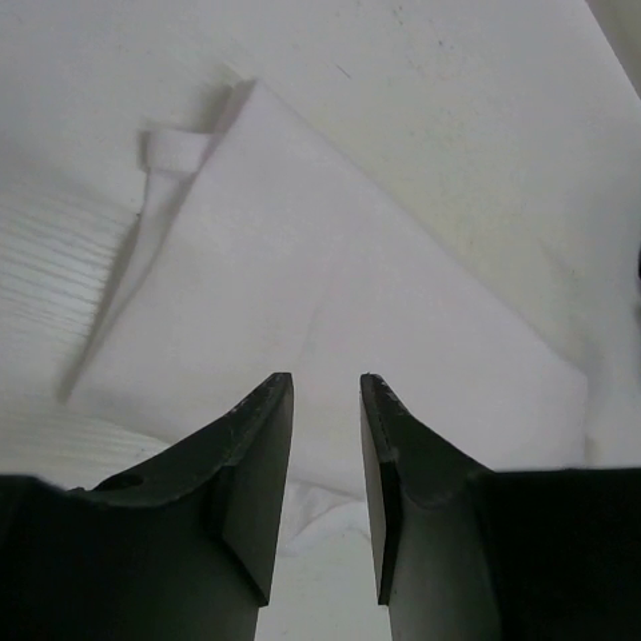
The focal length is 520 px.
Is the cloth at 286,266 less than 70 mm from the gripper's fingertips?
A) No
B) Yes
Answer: A
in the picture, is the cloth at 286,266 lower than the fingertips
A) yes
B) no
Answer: B
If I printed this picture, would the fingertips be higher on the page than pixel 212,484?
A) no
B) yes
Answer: B
